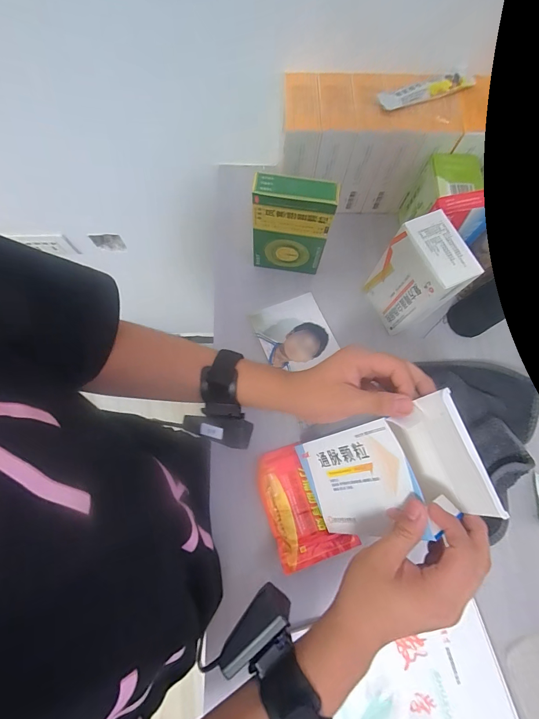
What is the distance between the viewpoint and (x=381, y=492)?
31.3 centimetres

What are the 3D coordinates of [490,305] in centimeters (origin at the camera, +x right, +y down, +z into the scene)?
(28.9, -7.1, 42.9)

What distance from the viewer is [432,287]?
35.2 centimetres

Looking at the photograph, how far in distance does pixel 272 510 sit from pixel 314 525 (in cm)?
5.3

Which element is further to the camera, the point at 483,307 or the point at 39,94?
the point at 483,307

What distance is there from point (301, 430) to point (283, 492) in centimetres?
8.1

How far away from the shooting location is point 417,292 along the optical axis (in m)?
0.379

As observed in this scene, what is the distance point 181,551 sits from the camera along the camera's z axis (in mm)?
296

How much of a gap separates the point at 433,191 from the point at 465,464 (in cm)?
35.3

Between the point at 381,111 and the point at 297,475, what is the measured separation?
465 mm

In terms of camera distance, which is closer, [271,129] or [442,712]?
[442,712]

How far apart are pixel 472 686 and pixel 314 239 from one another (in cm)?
53.4

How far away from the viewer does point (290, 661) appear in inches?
10.28

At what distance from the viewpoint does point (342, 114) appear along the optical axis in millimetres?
404

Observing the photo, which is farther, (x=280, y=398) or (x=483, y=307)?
(x=483, y=307)

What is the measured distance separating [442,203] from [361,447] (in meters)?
0.292

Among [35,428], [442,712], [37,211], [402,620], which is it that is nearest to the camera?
[35,428]

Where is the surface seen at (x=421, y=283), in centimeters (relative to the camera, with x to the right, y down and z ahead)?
(16.9, -8.5, 36.4)

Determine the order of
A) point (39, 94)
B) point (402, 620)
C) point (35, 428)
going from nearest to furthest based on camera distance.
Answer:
1. point (35, 428)
2. point (402, 620)
3. point (39, 94)

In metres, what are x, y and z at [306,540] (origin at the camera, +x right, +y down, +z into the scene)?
(0.044, 0.214, 0.387)

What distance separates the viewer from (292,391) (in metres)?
0.317

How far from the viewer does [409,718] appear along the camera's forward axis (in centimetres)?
34.8

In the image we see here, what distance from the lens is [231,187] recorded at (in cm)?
55.9
